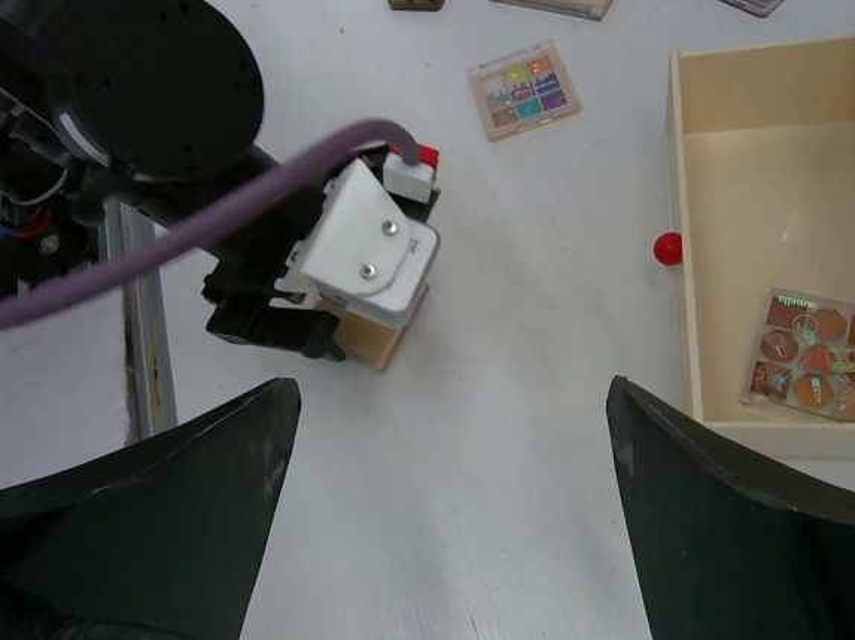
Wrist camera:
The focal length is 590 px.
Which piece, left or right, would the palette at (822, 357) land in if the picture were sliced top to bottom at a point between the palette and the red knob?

Right.

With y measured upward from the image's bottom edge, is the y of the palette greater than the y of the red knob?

No.

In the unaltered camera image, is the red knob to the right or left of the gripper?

Right.

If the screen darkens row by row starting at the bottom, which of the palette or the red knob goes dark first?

The palette.

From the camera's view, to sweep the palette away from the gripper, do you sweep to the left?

No.

